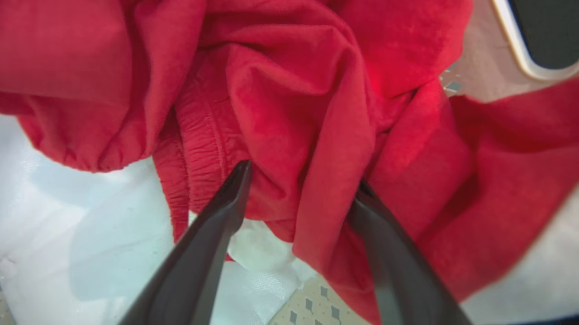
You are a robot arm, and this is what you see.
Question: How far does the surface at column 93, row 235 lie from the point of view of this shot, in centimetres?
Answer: 13.0

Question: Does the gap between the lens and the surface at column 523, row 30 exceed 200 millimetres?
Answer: No.

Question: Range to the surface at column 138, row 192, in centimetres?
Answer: 13.5

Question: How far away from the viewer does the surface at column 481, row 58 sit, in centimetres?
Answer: 10.5

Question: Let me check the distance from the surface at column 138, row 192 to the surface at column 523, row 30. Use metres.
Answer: 0.215

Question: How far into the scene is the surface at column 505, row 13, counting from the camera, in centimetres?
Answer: 8.8

